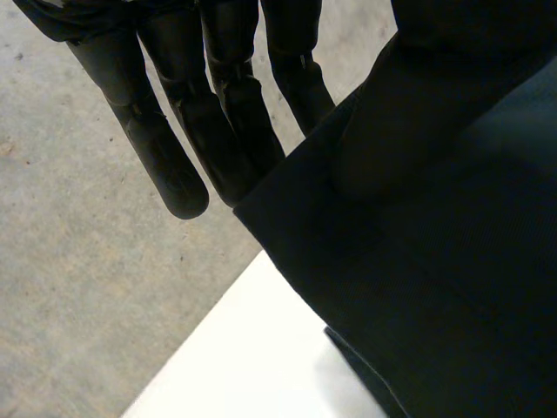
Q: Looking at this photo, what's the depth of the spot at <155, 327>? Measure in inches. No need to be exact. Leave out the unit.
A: 23
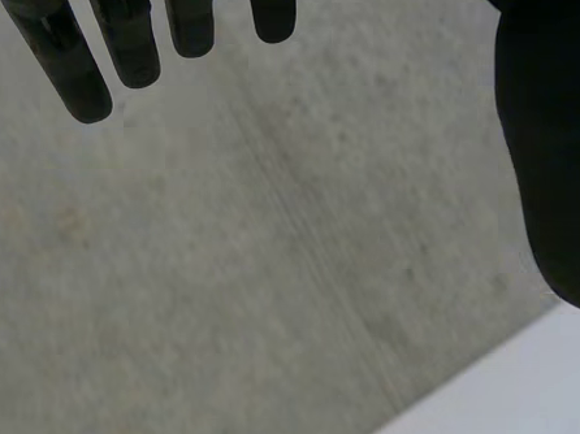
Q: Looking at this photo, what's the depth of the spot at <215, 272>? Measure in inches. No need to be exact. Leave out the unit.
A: 25
